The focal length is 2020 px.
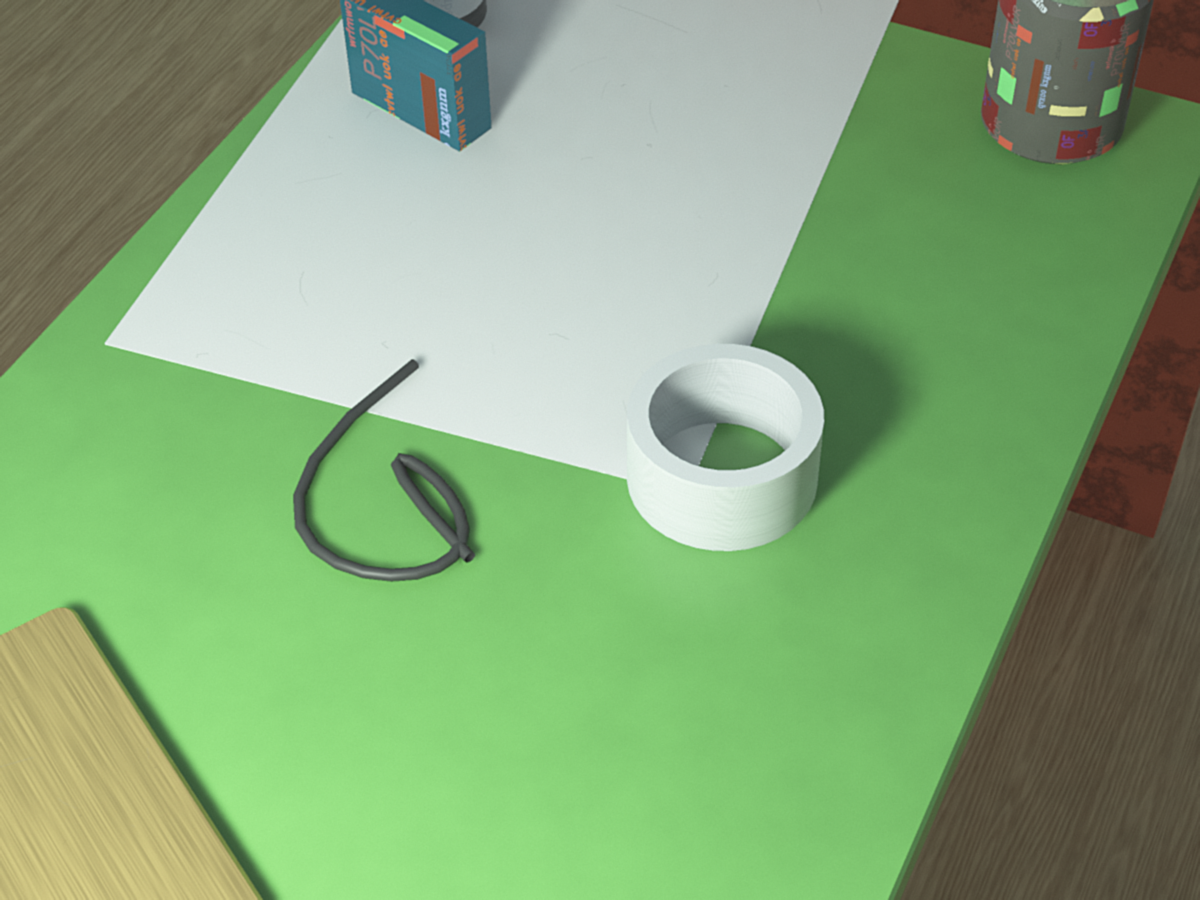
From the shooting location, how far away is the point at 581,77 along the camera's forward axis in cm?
125.5

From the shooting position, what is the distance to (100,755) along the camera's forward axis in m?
0.910

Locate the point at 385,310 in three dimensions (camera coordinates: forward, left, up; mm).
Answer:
(1118, 119, 77)

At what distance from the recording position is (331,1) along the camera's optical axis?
2623 millimetres

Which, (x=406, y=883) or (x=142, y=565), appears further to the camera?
(x=142, y=565)

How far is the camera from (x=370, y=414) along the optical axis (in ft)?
3.497

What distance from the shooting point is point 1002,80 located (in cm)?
117.1

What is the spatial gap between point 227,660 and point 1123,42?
598mm

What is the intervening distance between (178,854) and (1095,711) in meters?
1.181

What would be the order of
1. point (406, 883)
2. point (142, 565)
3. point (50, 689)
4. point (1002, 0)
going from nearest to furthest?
1. point (406, 883)
2. point (50, 689)
3. point (142, 565)
4. point (1002, 0)

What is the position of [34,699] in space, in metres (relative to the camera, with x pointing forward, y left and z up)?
(0.931, 0.261, -0.115)

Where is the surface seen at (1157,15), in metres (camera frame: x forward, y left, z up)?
(1.596, -0.441, 0.344)

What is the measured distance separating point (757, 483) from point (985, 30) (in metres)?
0.836

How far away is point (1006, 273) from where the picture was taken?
1.133 metres

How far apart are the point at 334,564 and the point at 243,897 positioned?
0.618ft

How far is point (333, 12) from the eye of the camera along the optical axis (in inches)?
102.64

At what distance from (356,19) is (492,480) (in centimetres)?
32.8

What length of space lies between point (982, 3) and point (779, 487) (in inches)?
32.25

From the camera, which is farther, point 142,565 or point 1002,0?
point 1002,0

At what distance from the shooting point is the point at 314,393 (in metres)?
1.076

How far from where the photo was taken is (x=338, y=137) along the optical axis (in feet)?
4.000

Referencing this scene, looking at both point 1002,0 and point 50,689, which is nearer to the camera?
point 50,689

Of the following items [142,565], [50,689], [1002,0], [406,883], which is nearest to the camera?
[406,883]
